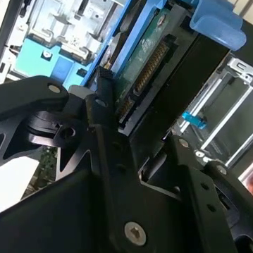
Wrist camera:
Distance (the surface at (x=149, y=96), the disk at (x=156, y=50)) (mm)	19
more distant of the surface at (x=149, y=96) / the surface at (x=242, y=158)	surface at (x=242, y=158)
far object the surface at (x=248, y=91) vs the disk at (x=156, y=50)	surface at (x=248, y=91)
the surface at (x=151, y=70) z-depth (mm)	116
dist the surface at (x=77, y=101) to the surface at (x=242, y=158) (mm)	329
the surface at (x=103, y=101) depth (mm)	124
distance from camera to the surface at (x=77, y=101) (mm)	119
